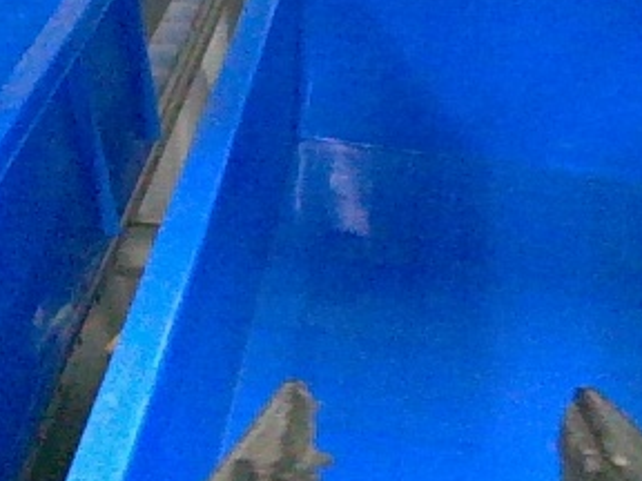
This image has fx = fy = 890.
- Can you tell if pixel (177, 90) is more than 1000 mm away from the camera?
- no
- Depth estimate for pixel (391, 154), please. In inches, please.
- Approximately 26.3 in.
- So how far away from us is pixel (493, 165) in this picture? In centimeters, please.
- It's 66.3 cm away.
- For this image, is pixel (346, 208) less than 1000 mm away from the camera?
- yes
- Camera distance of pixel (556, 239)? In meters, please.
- The camera is 0.611 m from pixel (556, 239).
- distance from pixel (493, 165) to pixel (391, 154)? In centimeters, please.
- About 7.7 cm.
